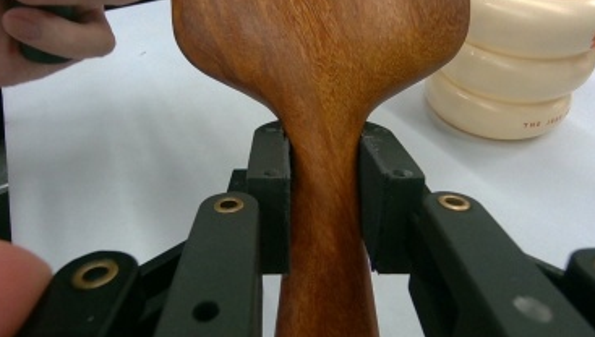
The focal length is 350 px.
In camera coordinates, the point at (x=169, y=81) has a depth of 33 centimetres.
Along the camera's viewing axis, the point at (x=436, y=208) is 7 centimetres out.
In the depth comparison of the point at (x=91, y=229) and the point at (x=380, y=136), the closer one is the point at (x=380, y=136).
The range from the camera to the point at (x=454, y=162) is 24 centimetres.
